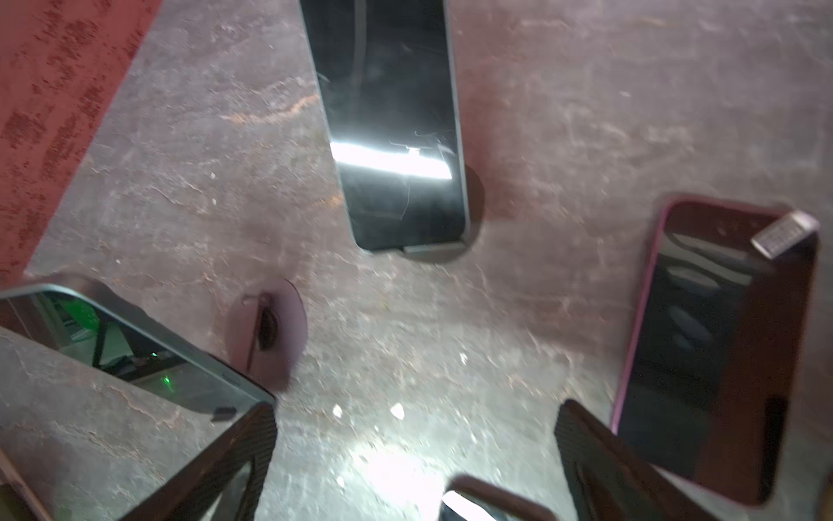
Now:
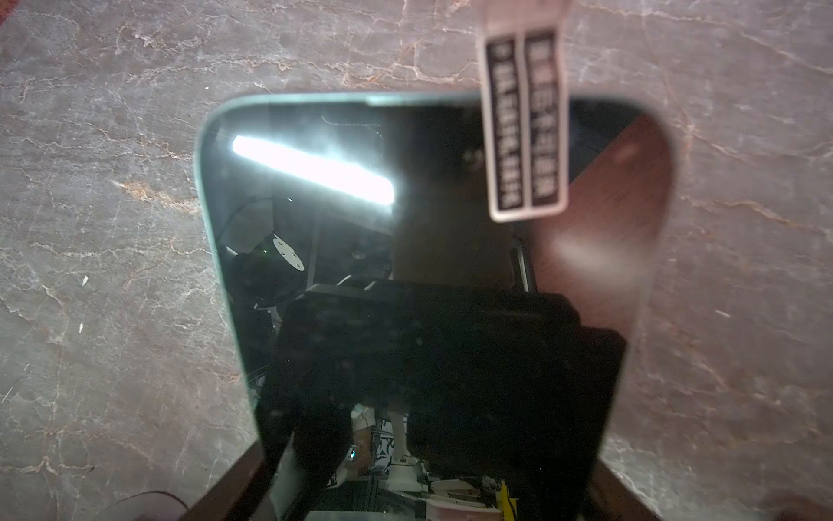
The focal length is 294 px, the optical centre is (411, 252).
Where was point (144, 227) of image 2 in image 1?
[243, 137]
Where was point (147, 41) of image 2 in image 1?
[230, 28]
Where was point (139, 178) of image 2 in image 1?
[236, 110]
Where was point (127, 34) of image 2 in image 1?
[218, 28]
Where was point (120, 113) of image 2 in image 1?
[220, 76]
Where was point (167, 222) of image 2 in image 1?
[256, 131]
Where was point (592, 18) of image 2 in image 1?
out of view
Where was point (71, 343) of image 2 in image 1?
[210, 211]
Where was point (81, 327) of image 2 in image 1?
[214, 201]
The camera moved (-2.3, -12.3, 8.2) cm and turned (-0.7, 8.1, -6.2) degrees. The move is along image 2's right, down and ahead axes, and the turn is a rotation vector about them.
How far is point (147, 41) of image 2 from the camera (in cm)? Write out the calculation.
Match in image 1: (230, 28)
Lens distortion: small, but non-square pixels can throw off triangulation
Depth ≈ 23.7 cm
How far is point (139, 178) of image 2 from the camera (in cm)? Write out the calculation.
Match in image 1: (236, 110)
Lens distortion: small, but non-square pixels can throw off triangulation
Depth ≈ 20.9 cm
